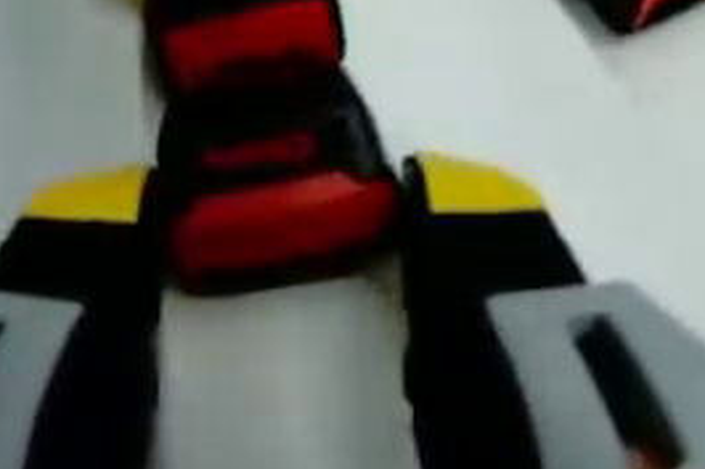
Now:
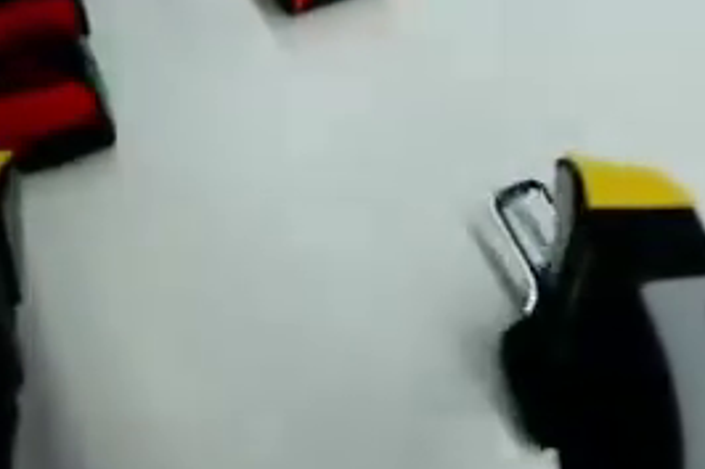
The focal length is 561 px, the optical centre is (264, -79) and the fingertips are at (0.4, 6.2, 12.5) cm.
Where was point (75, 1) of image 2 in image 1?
[328, 9]
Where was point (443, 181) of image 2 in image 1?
out of view
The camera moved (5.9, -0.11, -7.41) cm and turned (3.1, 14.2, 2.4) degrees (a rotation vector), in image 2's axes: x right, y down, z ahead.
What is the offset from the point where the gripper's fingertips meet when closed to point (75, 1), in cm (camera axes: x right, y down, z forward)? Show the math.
Match in image 1: (328, 9)
Lens distortion: too large to triangulate
Depth by eye: about 21.3 cm
Right of the camera: about -7.6 cm
Down from the camera: about 3.2 cm
From the fingertips = (right, down, depth) - fingertips = (-7.6, 3.2, 21.3) - (0.4, 6.2, 12.5) = (-8.0, -3.0, 8.8) cm
Between the fingers? no
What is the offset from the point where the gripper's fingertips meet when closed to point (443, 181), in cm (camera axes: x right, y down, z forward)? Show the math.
Match in image 1: out of view, so can't triangulate
Depth by eye: about 16.5 cm
Right of the camera: about 5.9 cm
Down from the camera: about 8.7 cm
From the fingertips = (right, down, depth) - fingertips = (5.9, 8.7, 16.5) - (0.4, 6.2, 12.5) = (5.5, 2.5, 4.0) cm
Between the fingers? no
